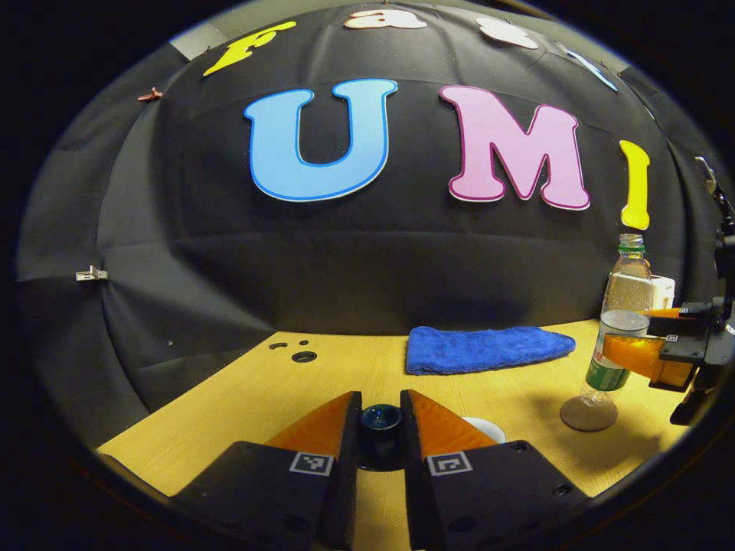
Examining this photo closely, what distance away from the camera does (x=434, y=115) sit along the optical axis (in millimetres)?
367

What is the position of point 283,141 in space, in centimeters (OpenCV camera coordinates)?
(-16.9, -30.4, 39.5)

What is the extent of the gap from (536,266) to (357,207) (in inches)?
15.59

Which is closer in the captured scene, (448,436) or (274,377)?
(448,436)

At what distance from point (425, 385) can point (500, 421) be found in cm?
15.0

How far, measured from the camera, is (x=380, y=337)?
575 mm

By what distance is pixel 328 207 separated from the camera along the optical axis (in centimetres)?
44.4

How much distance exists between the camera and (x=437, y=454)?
0.069 metres

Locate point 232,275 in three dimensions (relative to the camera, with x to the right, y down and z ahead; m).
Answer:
(-0.328, -0.002, 0.525)

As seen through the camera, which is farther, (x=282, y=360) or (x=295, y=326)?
(x=295, y=326)

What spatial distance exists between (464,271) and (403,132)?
0.334 m

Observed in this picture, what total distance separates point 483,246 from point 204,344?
740mm

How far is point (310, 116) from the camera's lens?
38.3cm

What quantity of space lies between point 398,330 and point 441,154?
44.4cm

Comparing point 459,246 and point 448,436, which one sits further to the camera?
point 459,246

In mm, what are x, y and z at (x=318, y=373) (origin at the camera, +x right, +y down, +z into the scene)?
(-91, 207, 411)

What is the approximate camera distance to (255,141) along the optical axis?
0.395m

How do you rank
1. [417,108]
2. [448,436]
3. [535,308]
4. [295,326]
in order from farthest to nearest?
[295,326] → [535,308] → [417,108] → [448,436]

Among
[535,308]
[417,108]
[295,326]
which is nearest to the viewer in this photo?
[417,108]

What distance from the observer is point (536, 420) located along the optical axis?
0.655ft

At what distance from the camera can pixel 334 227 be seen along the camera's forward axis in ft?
1.506

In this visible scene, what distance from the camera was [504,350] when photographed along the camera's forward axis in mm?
386

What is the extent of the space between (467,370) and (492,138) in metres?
0.500
